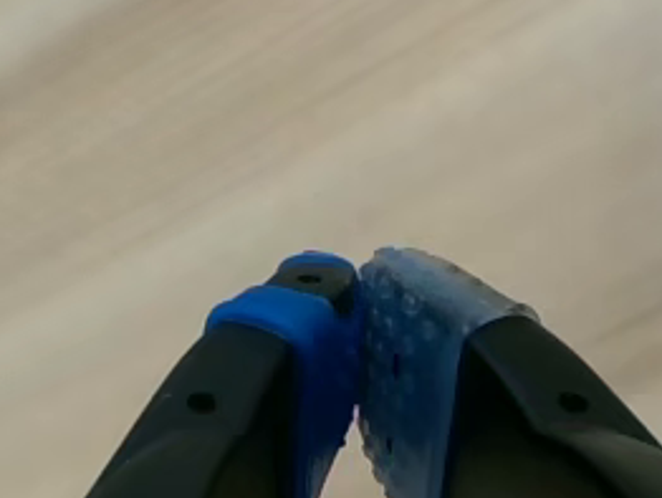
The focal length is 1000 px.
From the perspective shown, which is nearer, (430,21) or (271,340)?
(271,340)

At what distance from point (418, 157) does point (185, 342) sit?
69 millimetres

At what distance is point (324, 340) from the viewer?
10.9 cm

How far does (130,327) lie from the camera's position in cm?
24.2

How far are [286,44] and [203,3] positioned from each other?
32 millimetres

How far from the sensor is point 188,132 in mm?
255

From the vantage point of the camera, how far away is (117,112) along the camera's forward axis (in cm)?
26.7

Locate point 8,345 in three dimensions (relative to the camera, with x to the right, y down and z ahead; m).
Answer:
(-0.084, 0.025, 0.256)

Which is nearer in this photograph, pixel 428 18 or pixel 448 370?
pixel 448 370

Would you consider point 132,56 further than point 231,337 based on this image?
Yes

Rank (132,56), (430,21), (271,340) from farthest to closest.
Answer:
(132,56) > (430,21) > (271,340)

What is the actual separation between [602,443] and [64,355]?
7.38 inches

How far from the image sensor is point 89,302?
25.0 centimetres

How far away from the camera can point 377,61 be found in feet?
0.782

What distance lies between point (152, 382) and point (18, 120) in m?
0.096

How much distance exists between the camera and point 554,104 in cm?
21.6

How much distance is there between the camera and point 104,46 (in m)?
0.277

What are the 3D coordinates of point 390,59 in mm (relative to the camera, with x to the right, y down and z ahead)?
(14, -45, 237)

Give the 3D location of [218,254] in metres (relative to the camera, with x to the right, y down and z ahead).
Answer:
(-0.027, 0.001, 0.239)

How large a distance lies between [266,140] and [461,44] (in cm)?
5.2

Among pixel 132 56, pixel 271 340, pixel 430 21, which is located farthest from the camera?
pixel 132 56

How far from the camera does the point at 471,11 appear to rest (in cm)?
23.2

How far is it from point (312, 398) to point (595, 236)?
112 mm
